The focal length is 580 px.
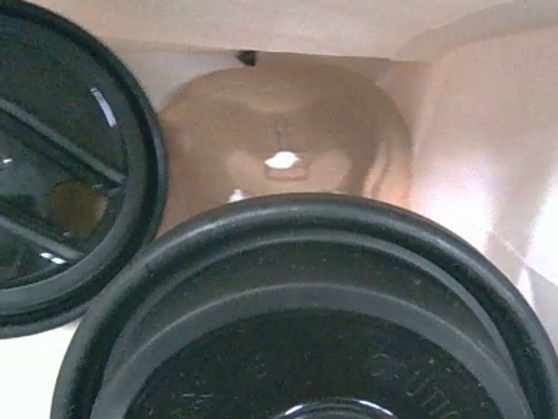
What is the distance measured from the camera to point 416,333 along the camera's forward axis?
0.255 ft

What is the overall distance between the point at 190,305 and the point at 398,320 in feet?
0.095

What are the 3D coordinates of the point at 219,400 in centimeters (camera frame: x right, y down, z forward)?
(-0.8, 2.7, 8.1)

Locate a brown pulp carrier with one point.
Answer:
(284, 125)

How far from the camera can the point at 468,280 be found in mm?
95

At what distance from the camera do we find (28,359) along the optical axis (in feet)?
0.819

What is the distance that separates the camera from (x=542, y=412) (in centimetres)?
9.5

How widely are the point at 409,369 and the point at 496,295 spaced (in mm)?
25

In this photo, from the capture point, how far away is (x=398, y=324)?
0.078 metres

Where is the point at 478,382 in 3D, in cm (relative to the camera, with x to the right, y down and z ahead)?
(2.8, 2.4, 7.7)

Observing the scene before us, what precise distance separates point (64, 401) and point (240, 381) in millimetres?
35

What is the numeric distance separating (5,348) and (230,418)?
0.671ft

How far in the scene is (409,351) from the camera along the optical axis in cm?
7.9

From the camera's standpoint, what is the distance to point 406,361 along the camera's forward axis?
0.079 meters

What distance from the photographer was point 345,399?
8.1cm
